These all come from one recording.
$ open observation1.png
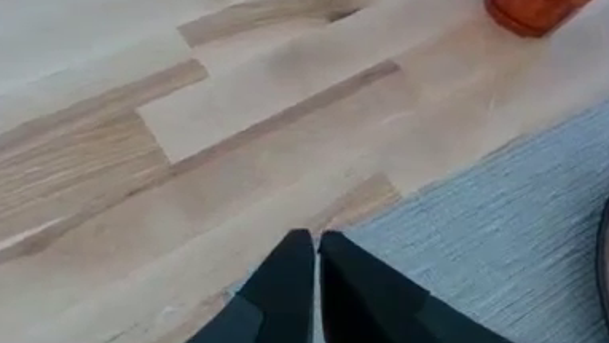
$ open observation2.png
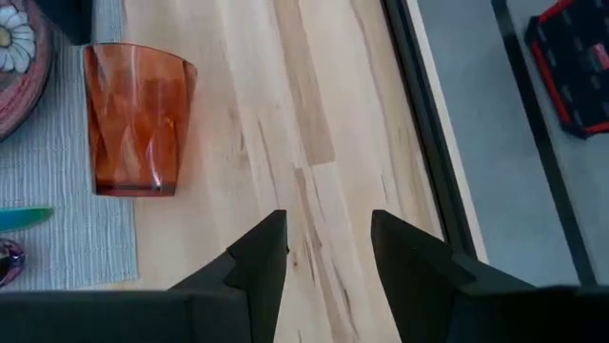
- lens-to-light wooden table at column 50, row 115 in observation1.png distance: 0.292 m
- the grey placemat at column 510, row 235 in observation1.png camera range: 0.330 m
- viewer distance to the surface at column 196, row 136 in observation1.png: 0.309 m
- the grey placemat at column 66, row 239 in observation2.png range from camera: 0.280 m
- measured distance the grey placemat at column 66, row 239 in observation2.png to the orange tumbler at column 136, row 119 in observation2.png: 0.143 m
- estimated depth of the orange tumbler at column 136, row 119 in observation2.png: 0.232 m
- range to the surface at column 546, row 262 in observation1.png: 0.328 m
